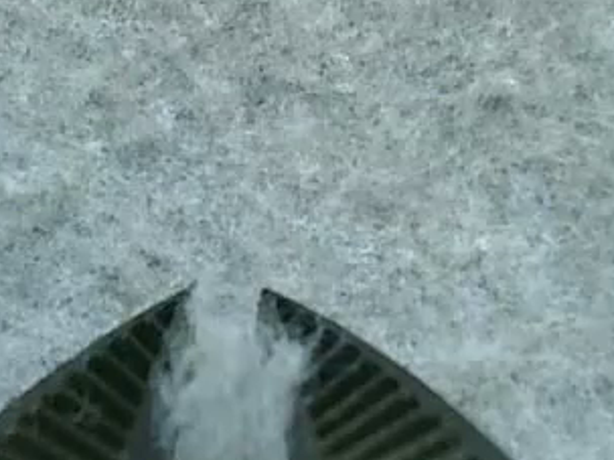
The real-world distance between pixel <142, 250> and pixel <497, 238> is approximately 5.4cm.
Taking depth into account, pixel <582, 213> and pixel <337, 122> are 4.0cm apart.
Pixel <582, 213> is at a depth of 14.3cm.
Measured in 3D, the distance from pixel <369, 339> to pixel <124, 262> is 3.9cm.
In this image, the depth of pixel <337, 122> is roughly 14.2cm.
The depth of pixel <497, 238> is 14.2cm.
Measured from the camera, pixel <369, 339> is 14.1cm away.
